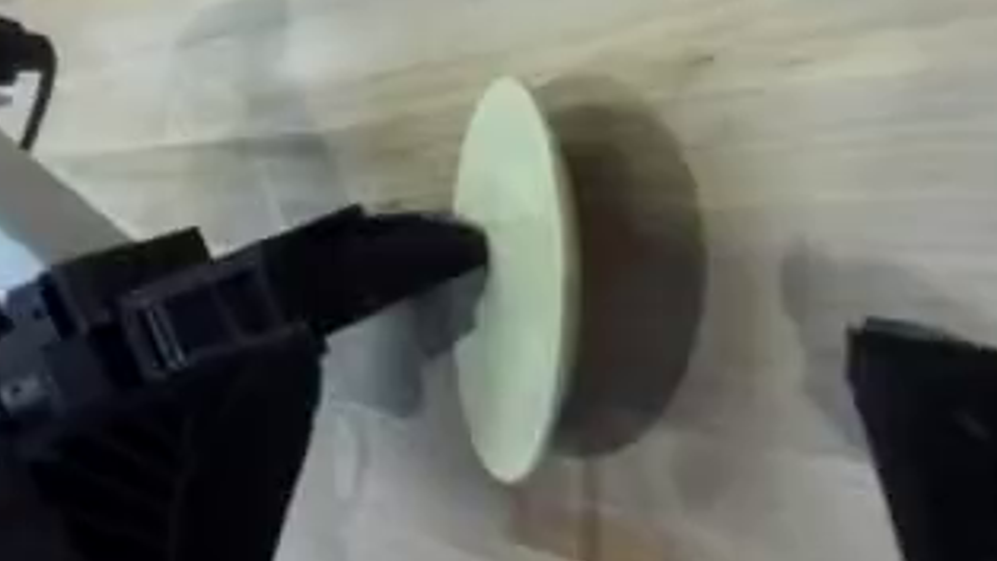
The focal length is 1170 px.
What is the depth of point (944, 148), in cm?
26.0
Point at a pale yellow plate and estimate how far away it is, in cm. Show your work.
Position in the image: (514, 355)
Edges: (513, 80), (520, 479)
Size in pixels = sqrt((520 - 513)^2 + (479 - 80)^2) = 399 px
Real size ≈ 11.1 cm
Depth = focal length * real size / size in pixels = 1170 * 11.1 / 399 = 32.5 cm
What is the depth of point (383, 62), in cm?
42.2
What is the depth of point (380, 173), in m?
0.42
